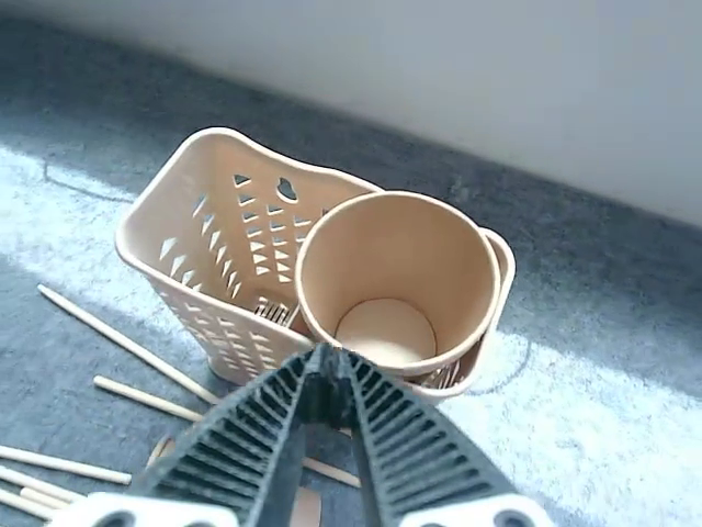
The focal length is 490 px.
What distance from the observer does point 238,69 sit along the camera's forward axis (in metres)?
0.447

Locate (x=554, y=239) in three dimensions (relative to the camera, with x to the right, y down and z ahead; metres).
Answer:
(0.152, -0.019, 0.395)

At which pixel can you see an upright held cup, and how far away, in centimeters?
(384, 331), 24.4 centimeters

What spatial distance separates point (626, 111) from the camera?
34.8cm

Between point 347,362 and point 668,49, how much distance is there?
1.006 ft

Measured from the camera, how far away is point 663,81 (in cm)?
32.0

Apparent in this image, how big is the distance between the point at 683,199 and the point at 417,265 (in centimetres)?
29.0

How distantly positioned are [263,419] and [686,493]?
1.076 feet

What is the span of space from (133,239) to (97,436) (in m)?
0.171

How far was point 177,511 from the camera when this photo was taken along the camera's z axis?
0.232 feet

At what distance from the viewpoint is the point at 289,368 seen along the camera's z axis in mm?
115

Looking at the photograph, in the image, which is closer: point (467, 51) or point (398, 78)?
point (467, 51)

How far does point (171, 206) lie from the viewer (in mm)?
213

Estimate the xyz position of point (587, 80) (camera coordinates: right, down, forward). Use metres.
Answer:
(0.152, -0.125, 0.338)

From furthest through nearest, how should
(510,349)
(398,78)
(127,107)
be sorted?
(127,107)
(398,78)
(510,349)

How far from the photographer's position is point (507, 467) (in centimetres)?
30.9

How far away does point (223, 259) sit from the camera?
0.927 feet

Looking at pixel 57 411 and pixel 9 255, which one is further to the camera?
pixel 9 255
